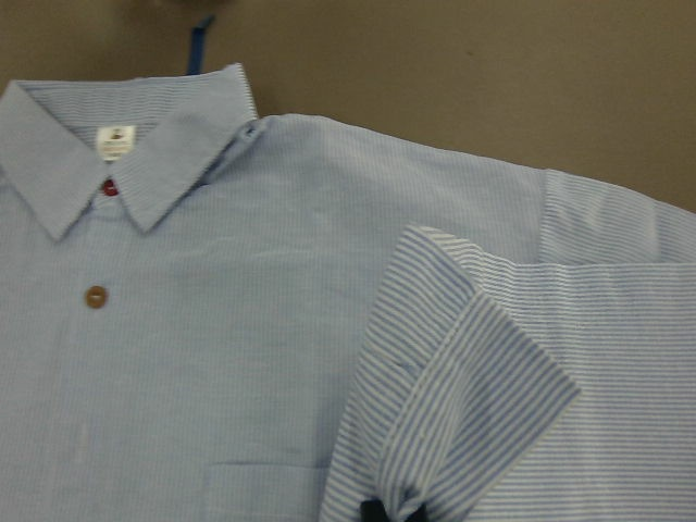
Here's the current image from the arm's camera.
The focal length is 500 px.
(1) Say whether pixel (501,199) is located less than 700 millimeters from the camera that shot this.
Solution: yes
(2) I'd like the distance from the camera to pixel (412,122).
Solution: 312 millimeters
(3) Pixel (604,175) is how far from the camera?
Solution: 289 millimeters
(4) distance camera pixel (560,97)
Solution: 308 millimeters
